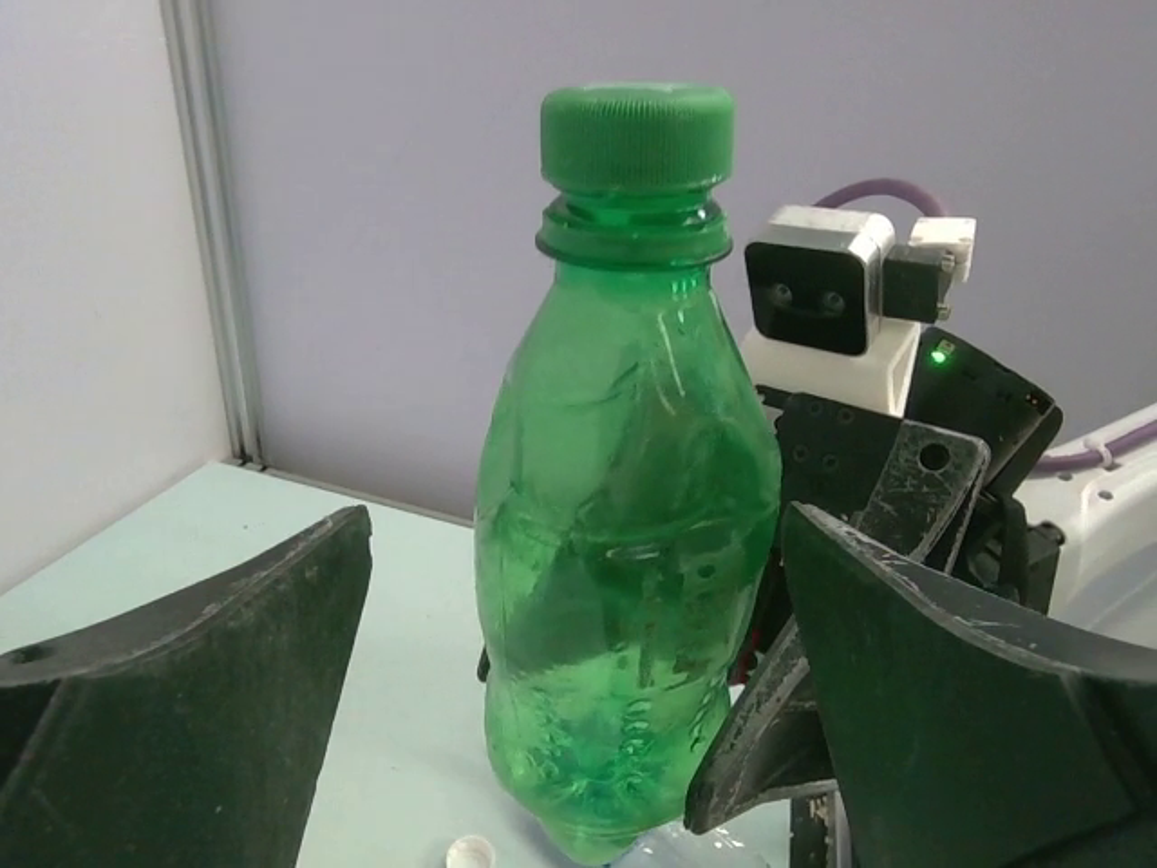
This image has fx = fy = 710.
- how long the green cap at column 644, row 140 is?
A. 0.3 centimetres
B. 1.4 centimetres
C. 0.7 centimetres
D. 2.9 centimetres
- D.
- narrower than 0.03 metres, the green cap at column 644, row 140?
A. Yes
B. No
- A.
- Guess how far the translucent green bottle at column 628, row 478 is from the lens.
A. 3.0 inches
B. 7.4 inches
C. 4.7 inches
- C.
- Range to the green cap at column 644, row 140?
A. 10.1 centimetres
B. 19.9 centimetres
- A.
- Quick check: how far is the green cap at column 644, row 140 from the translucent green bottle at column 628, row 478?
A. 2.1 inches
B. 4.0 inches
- A.
